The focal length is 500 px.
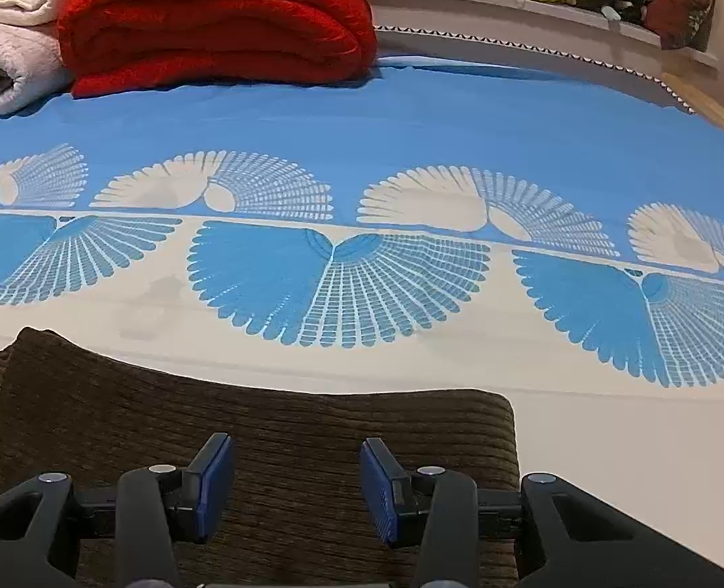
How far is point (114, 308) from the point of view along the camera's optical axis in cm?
38.3

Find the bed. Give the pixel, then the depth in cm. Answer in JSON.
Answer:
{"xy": [437, 116], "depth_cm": 73.9}

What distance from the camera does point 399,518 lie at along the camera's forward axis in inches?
3.49

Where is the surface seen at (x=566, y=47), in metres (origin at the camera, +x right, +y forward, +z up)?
(0.573, 1.177, 0.673)

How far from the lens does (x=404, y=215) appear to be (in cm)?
50.7

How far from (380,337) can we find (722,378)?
0.31 m

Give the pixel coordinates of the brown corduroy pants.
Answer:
[276, 444]

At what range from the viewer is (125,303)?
0.39 meters

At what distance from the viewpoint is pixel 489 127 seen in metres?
0.72

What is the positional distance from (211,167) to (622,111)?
2.626 ft

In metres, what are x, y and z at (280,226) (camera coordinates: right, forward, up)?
(-0.079, 0.484, 0.066)

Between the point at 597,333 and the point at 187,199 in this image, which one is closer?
the point at 597,333

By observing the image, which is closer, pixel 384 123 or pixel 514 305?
pixel 514 305

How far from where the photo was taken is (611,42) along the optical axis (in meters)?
1.14

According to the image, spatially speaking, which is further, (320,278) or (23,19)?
(23,19)

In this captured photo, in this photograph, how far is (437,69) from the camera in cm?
94.3

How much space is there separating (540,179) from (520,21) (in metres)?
0.83

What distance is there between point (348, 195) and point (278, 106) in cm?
30.8

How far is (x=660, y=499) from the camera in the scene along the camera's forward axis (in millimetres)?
273
